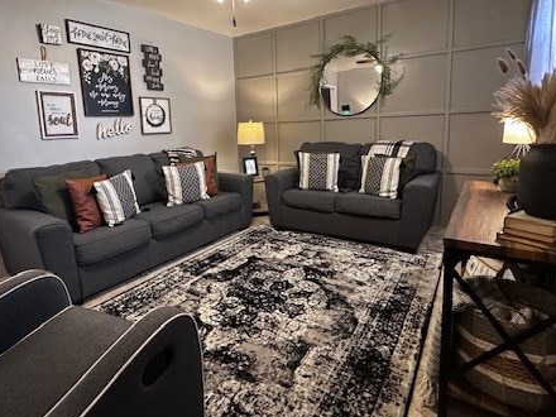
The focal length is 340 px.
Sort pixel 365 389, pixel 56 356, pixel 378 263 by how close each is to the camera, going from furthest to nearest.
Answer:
1. pixel 378 263
2. pixel 365 389
3. pixel 56 356

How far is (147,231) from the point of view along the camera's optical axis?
260 centimetres

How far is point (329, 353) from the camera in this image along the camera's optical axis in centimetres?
182

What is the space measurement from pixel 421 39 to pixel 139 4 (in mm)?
2877

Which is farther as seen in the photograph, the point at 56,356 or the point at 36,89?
the point at 36,89

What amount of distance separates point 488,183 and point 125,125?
10.6 feet

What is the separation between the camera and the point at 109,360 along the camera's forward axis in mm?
825

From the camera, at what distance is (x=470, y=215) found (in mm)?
1514

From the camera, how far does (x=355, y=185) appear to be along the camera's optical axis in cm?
357

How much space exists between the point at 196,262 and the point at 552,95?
8.18ft

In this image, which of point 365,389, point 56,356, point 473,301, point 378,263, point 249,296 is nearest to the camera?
point 56,356

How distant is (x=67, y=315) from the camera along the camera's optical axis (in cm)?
128

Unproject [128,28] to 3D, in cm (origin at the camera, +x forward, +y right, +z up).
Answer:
(323, -154, 185)

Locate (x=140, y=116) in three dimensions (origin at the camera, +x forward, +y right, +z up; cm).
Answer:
(351, -149, 100)

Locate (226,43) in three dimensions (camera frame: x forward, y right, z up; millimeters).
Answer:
(4449, -716, 2290)

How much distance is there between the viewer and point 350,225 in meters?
3.29

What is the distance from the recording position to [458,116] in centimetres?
339

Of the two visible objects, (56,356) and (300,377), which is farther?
(300,377)

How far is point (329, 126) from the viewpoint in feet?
13.5

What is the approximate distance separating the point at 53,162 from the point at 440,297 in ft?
10.5

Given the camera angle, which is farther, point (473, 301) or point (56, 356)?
point (473, 301)

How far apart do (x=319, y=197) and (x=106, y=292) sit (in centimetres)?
199

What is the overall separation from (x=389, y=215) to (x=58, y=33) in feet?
10.8
